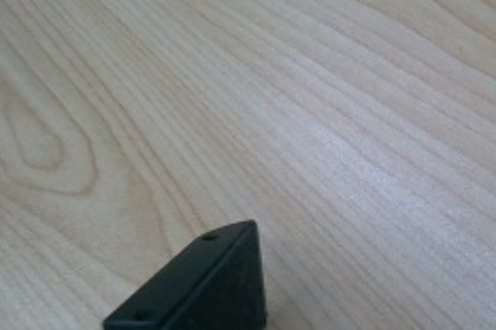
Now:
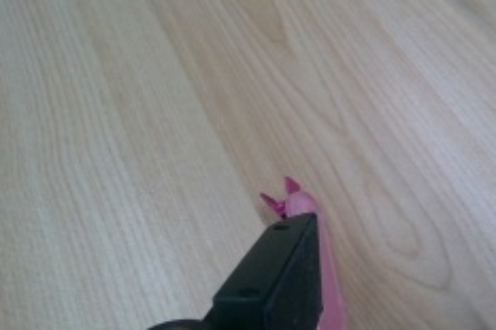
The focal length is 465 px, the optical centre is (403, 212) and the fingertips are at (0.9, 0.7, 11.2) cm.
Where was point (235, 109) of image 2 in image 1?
out of view
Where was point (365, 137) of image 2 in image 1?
[12, 60]
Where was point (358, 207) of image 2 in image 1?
out of view
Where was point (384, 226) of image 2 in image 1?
[23, 145]
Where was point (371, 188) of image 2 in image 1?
[11, 109]
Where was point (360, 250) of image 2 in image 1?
out of view
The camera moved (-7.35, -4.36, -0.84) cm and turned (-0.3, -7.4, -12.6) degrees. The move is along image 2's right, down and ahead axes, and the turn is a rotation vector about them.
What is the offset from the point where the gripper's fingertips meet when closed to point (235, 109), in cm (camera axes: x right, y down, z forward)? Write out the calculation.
Same point in image 1: out of view, so can't triangulate
Depth ≈ 16.7 cm
Right of the camera = (x − centre x) × depth / focal length = (235 − 403) × 16.7 / 465 = -6.0 cm
Down from the camera = (y − centre y) × depth / focal length = (109 − 212) × 16.7 / 465 = -3.7 cm
From the fingertips = (right, down, depth) − fingertips = (-6.0, -3.7, 16.7) − (0.9, 0.7, 11.2) = (-6.9, -4.4, 5.5) cm
Between the fingers? no
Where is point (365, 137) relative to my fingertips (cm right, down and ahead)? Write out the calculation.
Same point in image 1: (12, 60)
Lens distortion: small
With the camera's turn undone = (12, 60) rotated by (0.3, 7.4, 12.6) degrees = (141, 2)
Shift in x = 141 − 365 = -224 px
Pixels from centre = 141 − 403 = -262 px
Depth = (focal length × move right − pixels from centre × move ahead) / shift = (465 × (-7.35) − (-262) × (-0.84)) / (-224) = (-3417.75 − 220.08) / (-224) = -3637.83 / (-224) = 16.2 cm
Right of the camera = (x − centre x) × depth / focal length = (365 − 403) × 16.2 / 465 = -1.3 cm
Down from the camera = (y − centre y) × depth / focal length = (137 − 212) × 16.2 / 465 = -2.6 cm
From the fingertips = (right, down, depth) − fingertips = (-1.3, -2.6, 16.2) − (0.9, 0.7, 11.2) = (-2.2, -3.3, 5.0) cm
Between the fingers? no
